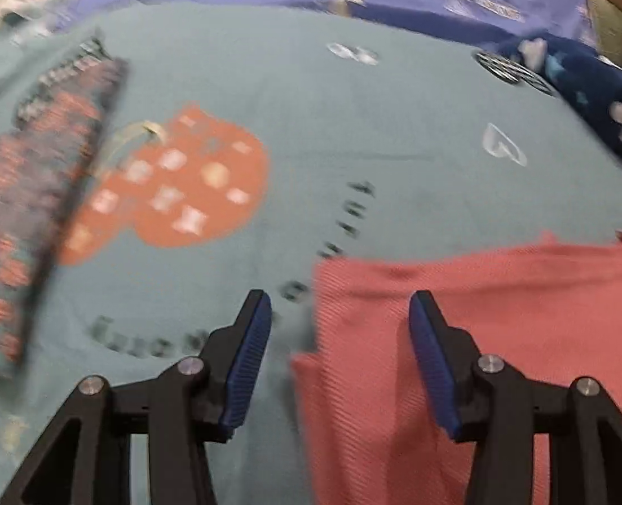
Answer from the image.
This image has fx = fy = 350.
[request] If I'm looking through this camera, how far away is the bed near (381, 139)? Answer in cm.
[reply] 21.1
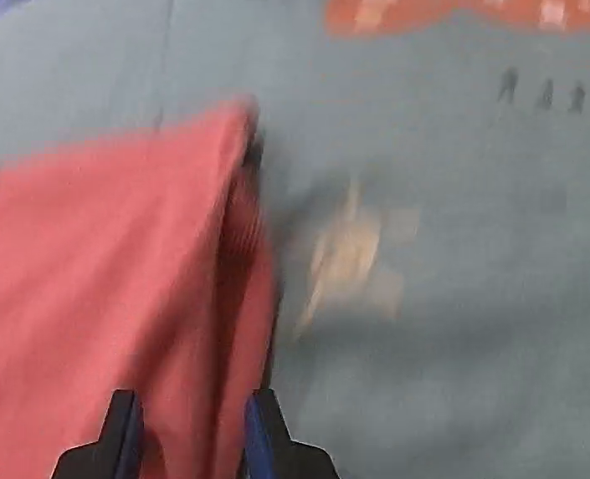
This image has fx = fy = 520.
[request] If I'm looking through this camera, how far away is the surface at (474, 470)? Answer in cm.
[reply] 11.8
